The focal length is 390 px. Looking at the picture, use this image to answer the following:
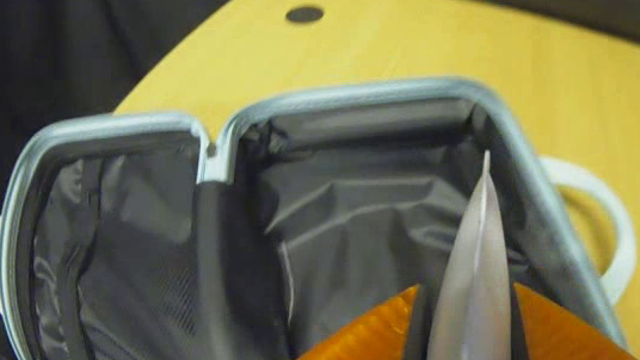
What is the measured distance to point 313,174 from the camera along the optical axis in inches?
12.49

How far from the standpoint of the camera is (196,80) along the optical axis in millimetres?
442

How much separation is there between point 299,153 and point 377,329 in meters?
0.225

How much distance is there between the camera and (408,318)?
0.390 ft

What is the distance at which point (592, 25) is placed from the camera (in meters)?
0.419

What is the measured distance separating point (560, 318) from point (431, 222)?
18.6 cm

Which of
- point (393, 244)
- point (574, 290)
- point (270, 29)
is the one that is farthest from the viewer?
point (270, 29)

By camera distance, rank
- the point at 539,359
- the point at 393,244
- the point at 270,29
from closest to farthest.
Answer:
the point at 539,359 → the point at 393,244 → the point at 270,29

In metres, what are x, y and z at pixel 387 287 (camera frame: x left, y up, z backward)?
(-0.042, -0.087, -0.261)

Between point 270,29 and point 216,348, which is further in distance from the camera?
point 270,29

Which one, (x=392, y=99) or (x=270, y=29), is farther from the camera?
(x=270, y=29)

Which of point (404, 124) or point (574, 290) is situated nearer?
point (574, 290)

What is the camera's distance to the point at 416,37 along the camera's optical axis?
0.451 metres

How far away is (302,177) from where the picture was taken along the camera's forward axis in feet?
1.041

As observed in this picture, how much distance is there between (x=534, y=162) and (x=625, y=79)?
0.319 metres

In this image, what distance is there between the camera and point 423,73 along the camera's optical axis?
412 mm

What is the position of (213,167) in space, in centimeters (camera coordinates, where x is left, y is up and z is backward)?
(7.8, 0.8, -26.9)

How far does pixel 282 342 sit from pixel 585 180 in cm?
26.5

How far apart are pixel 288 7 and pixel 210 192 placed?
39.0 cm

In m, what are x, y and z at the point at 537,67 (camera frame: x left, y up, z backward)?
(-0.266, 0.161, -0.400)

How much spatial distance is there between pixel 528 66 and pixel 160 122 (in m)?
0.421

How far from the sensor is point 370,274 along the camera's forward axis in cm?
26.8

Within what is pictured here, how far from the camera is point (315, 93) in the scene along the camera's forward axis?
0.967 feet
